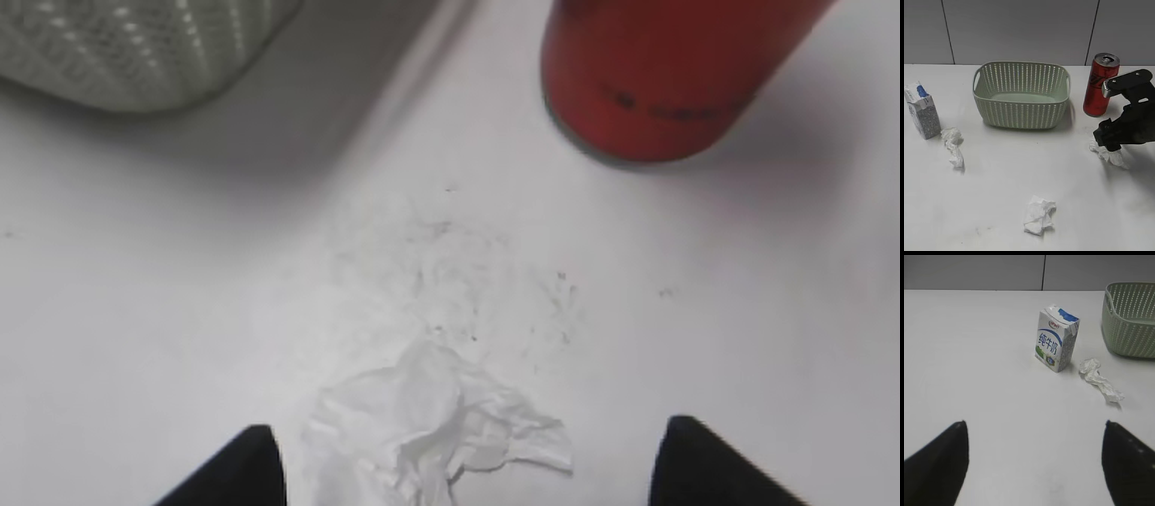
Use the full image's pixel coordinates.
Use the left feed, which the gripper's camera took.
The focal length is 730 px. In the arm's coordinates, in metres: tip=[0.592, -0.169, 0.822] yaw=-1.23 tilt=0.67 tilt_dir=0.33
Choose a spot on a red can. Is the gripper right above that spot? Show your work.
Red can: at (673, 76)
Going straight down, the gripper lands at: (468, 492)
Offset right in the image: about 0.041 m
Offset up in the image: about 0.079 m
Image right, in the arm's axes = (cos(yaw), sin(yaw)) = (cos(-1.23), sin(-1.23)) = (0.334, -0.942)
Image up, in the arm's axes = (-sin(yaw), cos(yaw)) = (0.942, 0.334)
Move = offset right * image right + offset up * image up = 0.041 * (0.334, -0.942) + 0.079 * (0.942, 0.334) = (0.088, -0.012) m
Goal = tip + move = (0.592, -0.169) + (0.088, -0.012) = (0.680, -0.181) m
Length of the move = sqrt(0.088^2 + (-0.012)^2) = 0.089 m
Lined up (within 0.02 m)? 0.089 >= 0.02, so no
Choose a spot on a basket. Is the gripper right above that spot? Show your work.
Basket: at (133, 53)
Going straight down, the gripper lands at: (468, 492)
Offset right in the image: about -0.063 m
Offset up in the image: about 0.081 m
Image right, in the arm's axes = (cos(yaw), sin(yaw)) = (cos(-1.23), sin(-1.23)) = (0.334, -0.942)
Image up, in the arm's axes = (-sin(yaw), cos(yaw)) = (0.942, 0.334)
Move = offset right * image right + offset up * image up = -0.063 * (0.334, -0.942) + 0.081 * (0.942, 0.334) = (0.055, 0.086) m
Goal = tip + move = (0.592, -0.169) + (0.055, 0.086) = (0.647, -0.083) m
Length of the move = sqrt(0.055^2 + 0.086^2) = 0.102 m
Lined up (within 0.02 m)? 0.102 >= 0.02, so no
